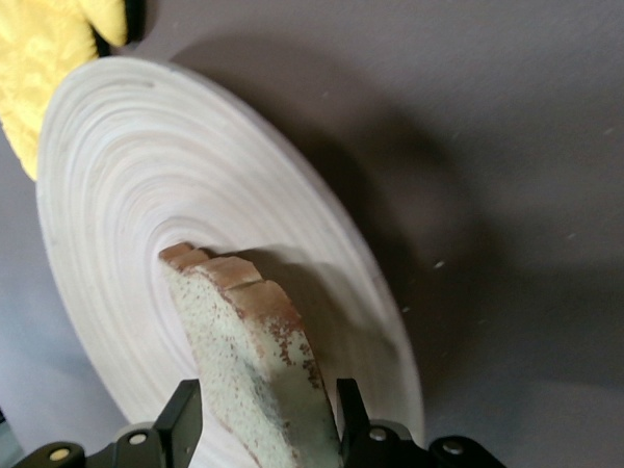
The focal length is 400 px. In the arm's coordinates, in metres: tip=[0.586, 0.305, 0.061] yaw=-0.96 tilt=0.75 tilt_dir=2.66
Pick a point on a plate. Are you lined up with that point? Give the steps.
Plate: at (156, 160)
Spot straight below the gripper: (267, 397)
Offset right in the picture ≈ -0.113 m
Offset up in the picture ≈ 0.074 m
Picture right, in the arm's axes = (cos(yaw), sin(yaw)) = (cos(-0.96), sin(-0.96)) = (0.574, -0.819)
Picture up, in the arm's axes = (-sin(yaw), cos(yaw)) = (0.819, 0.574)
Move = offset right * picture right + offset up * picture up = -0.113 * (0.574, -0.819) + 0.074 * (0.819, 0.574) = (-0.004, 0.135) m
Goal = tip + move = (0.586, 0.305) + (-0.004, 0.135) = (0.582, 0.440) m
Length of the move = sqrt((-0.004)^2 + 0.135^2) = 0.135 m
Lined up (within 0.02 m)? 0.135 >= 0.02, so no
